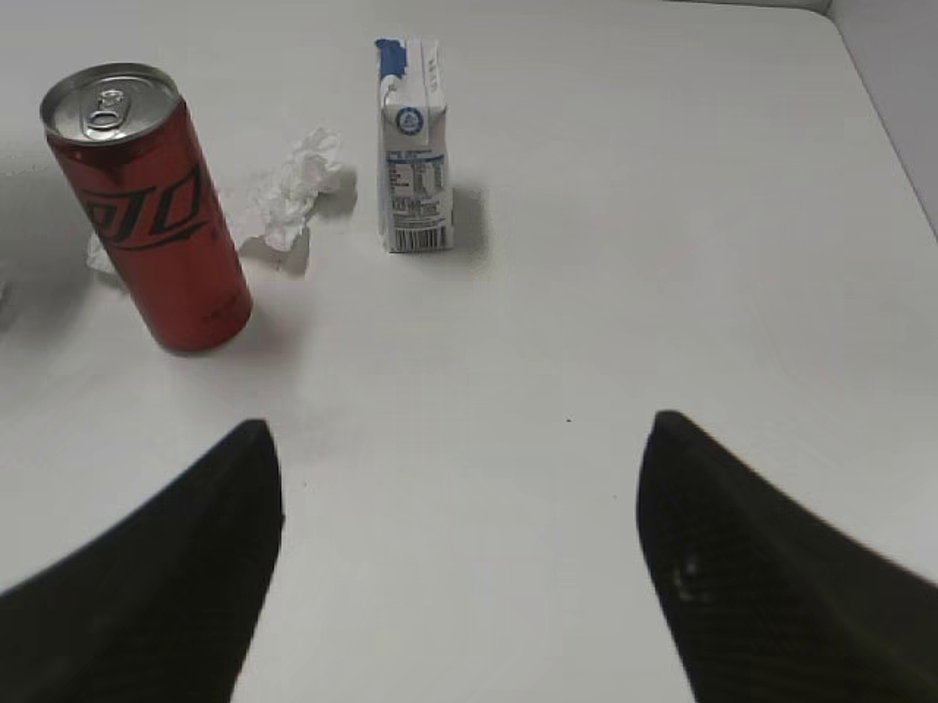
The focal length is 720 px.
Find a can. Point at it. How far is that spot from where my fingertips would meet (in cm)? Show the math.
Where the fingertips would meet: at (465, 475), depth ≈ 12.1 cm
Can: at (122, 139), depth ≈ 27.6 cm
Ahead = object depth - fingertip depth = 27.6 - 12.1 = 15.5 cm
Right of the fingertips ≈ -13.2 cm
Down from the fingertips ≈ -9.6 cm
Distance = √(ahead² + right² + down²) = √(15.5² + (-13.2)² + (-9.6)²) = 22.5 cm
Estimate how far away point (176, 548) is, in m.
0.082
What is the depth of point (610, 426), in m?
0.359
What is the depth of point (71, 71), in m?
0.533
